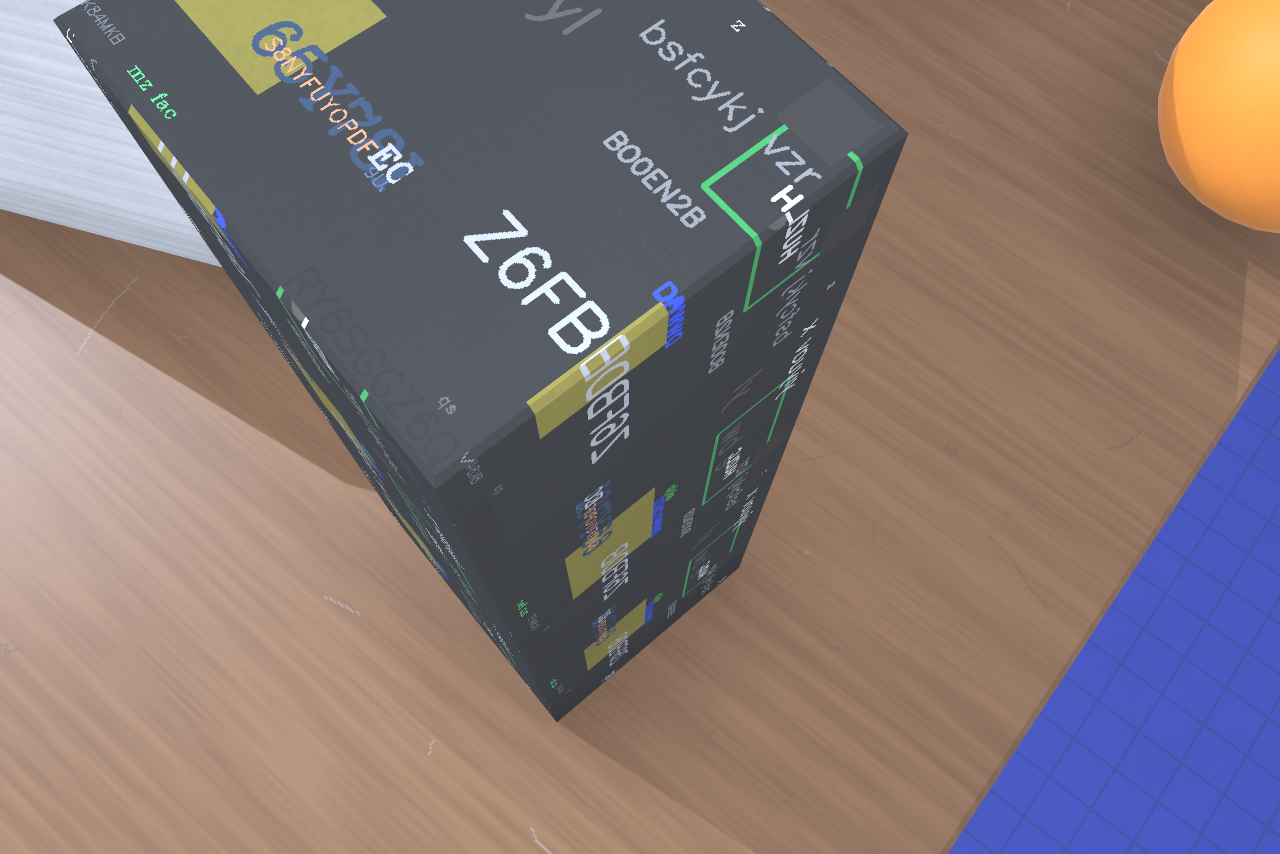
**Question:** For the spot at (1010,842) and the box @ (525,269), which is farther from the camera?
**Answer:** spot at (1010,842)

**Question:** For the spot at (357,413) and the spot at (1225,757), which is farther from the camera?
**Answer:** spot at (1225,757)

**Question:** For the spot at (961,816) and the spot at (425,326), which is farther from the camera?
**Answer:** spot at (961,816)

